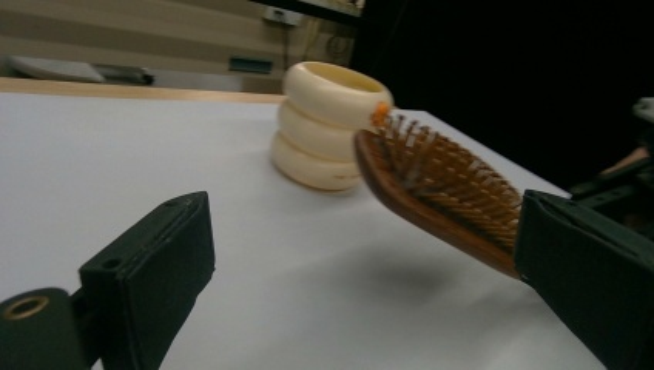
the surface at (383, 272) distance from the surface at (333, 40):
167.9 centimeters.
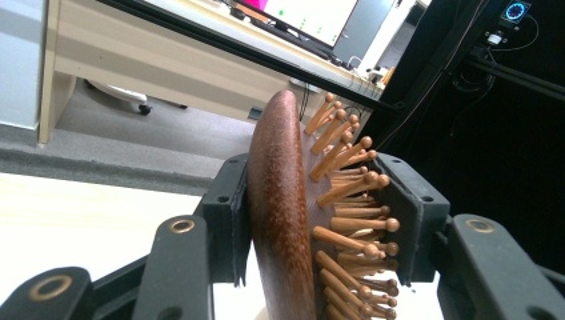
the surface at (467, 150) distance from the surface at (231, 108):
108.3 centimeters.
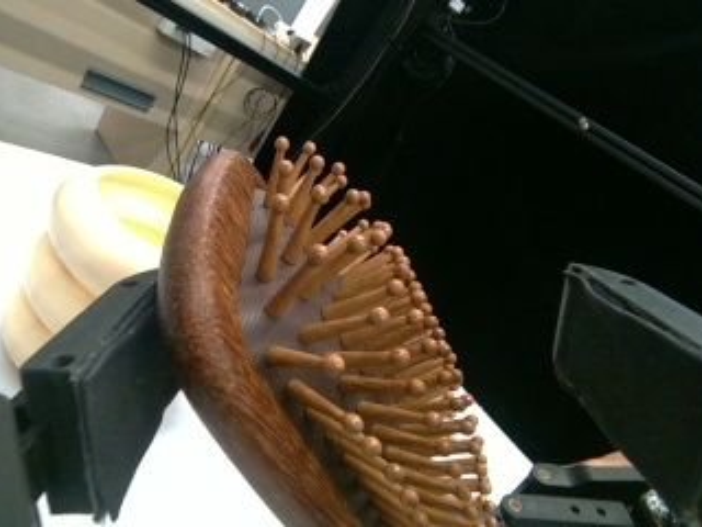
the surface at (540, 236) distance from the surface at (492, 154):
27.1 centimeters.
